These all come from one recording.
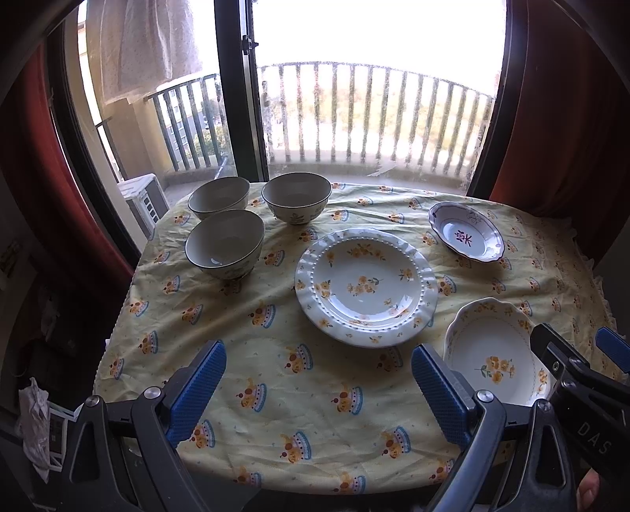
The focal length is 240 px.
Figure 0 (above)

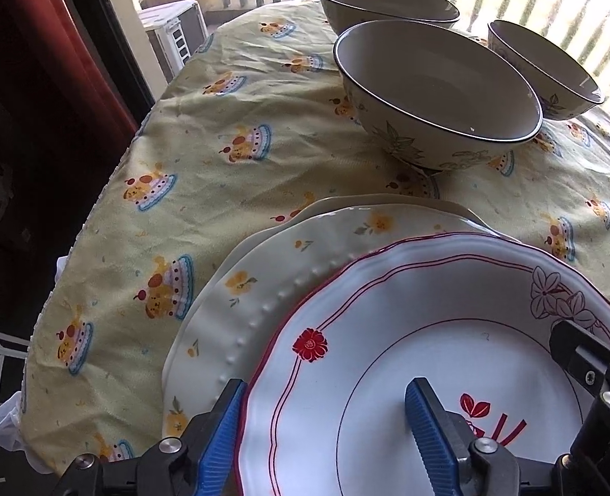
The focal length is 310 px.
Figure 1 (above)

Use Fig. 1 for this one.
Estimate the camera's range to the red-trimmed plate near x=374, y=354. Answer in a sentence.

The depth is 11.5 cm.

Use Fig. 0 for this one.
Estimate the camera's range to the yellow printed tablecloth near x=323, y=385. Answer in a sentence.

It's roughly 27.4 cm from the lens.

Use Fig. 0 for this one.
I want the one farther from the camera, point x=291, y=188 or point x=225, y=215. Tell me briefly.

Farther: point x=291, y=188

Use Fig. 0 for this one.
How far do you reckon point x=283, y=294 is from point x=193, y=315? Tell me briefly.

Roughly 14.4 cm in a straight line.

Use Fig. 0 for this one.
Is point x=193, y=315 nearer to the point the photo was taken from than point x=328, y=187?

yes

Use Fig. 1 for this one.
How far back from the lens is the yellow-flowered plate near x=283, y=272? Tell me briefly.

About 12.9 cm from the camera.

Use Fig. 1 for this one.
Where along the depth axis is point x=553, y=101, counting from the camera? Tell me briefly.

Approximately 17.8 cm.

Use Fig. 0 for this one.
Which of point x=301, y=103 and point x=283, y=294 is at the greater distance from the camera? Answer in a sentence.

Point x=301, y=103 sits farther back.

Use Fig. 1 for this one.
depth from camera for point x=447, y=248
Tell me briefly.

Somewhere near 12.0 cm.

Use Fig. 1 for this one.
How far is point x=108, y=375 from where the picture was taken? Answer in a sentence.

It's roughly 14.5 cm from the lens.

